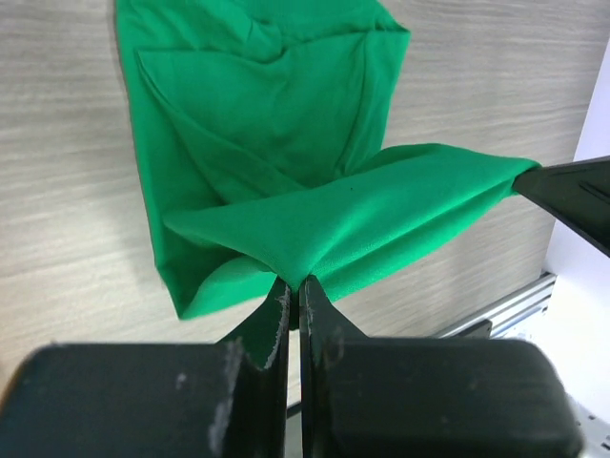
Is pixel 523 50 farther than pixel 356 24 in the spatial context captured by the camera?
Yes

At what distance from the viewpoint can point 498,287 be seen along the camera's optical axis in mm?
598

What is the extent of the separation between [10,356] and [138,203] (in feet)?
0.429

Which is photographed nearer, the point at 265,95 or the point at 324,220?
the point at 324,220

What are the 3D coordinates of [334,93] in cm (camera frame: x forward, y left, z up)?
(30.1, -2.3, 11.1)

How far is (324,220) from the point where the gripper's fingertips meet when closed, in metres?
0.032

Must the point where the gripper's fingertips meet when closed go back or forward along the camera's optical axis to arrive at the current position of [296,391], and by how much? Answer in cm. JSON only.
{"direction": "back", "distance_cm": 5.8}

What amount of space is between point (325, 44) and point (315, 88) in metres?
0.032

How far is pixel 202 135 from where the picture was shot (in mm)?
249

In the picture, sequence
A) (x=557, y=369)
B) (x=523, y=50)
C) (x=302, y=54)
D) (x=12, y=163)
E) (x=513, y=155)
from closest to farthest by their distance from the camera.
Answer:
(x=12, y=163), (x=302, y=54), (x=523, y=50), (x=513, y=155), (x=557, y=369)

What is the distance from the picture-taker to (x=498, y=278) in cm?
58.4

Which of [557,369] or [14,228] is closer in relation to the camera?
[14,228]

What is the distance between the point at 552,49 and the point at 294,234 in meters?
0.478

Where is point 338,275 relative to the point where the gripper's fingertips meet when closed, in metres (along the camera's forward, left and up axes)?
(0.019, -0.018, -0.002)

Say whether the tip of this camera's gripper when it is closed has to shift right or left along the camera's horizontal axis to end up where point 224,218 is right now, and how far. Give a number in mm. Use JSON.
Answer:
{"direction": "left", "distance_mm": 40}

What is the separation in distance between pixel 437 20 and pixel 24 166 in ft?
1.148

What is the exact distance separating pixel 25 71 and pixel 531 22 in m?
0.481

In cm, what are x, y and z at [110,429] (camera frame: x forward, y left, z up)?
(2.9, 1.6, -1.6)

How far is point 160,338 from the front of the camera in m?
0.302

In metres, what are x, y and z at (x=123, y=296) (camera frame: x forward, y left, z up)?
(0.273, 0.134, -0.048)

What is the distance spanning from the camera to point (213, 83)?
9.79 inches

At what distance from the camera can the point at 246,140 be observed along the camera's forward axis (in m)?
0.274

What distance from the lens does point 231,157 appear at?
0.266 metres

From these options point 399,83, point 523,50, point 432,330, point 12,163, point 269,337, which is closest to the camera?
point 269,337

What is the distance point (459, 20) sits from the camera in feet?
1.170

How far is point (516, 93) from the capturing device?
1.457ft

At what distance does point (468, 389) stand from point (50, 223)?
26.6cm
